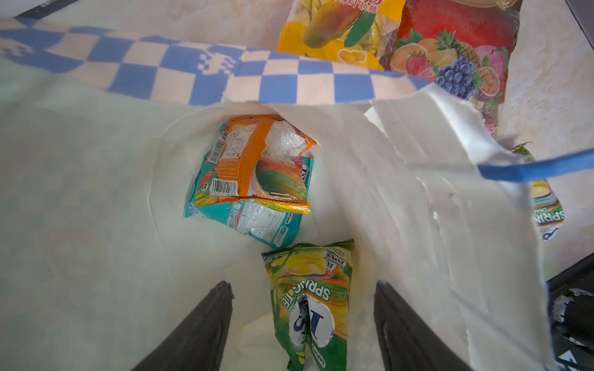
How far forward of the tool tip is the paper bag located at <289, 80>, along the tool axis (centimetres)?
1.4 centimeters
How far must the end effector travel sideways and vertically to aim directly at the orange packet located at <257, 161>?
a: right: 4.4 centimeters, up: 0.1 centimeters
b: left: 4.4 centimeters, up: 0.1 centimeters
b
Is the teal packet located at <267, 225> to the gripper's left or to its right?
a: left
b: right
a
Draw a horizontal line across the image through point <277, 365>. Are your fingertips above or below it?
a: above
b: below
a
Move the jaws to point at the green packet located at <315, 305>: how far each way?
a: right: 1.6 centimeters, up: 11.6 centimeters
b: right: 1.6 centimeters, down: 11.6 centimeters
b
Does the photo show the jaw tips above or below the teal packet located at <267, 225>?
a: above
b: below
b
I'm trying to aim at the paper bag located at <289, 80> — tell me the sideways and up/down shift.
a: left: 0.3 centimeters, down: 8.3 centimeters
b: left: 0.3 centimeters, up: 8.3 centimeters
b
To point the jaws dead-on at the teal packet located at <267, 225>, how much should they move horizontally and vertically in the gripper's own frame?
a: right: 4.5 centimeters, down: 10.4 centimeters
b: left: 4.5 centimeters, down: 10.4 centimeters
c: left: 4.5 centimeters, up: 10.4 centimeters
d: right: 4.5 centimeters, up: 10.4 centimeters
b
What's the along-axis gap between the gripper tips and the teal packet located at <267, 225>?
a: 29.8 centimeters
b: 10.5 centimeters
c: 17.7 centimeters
c
